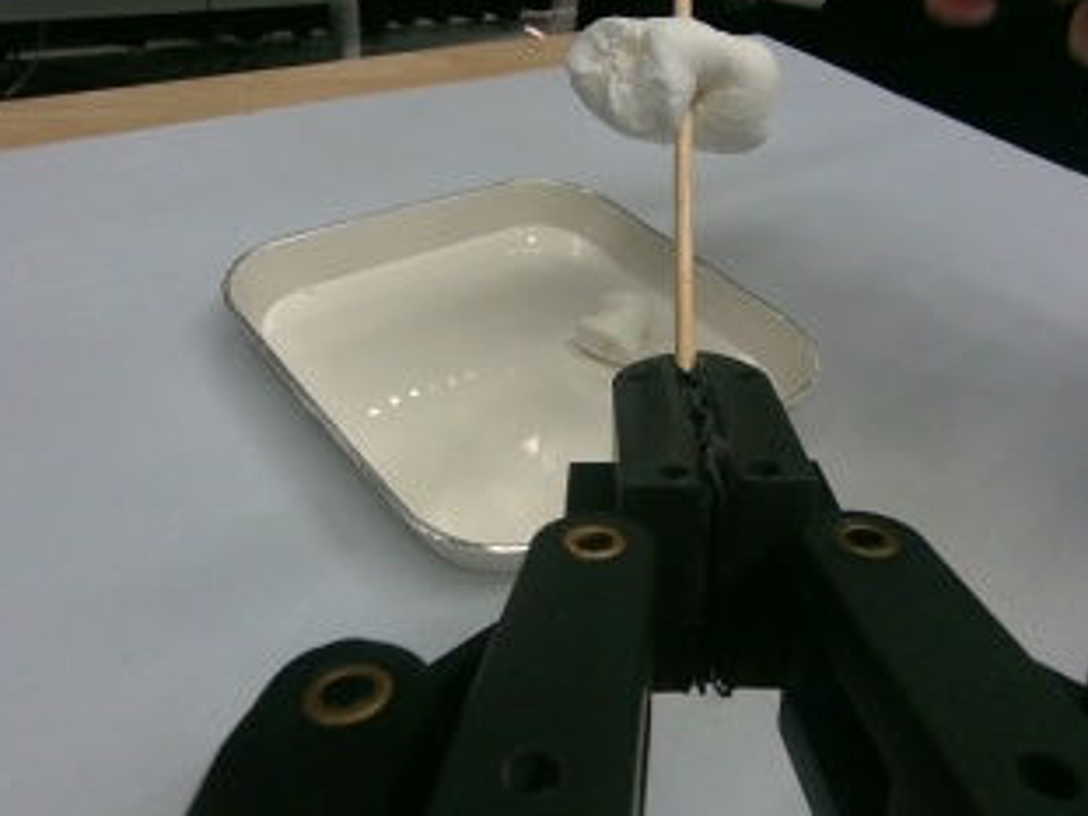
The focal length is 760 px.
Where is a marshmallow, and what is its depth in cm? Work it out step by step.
Pixel: (613, 334)
Endpoints: (575, 327), (652, 327)
Size in the image = 652 - 575 = 77 px
Physical size ≈ 2.8 cm
Depth = focal length × physical size / size in the image = 760 × 2.8 / 77 = 27.6 cm
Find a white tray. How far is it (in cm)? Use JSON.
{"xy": [407, 306], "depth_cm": 26.2}
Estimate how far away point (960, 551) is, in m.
0.22
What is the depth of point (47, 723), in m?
0.15
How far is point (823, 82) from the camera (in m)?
0.53
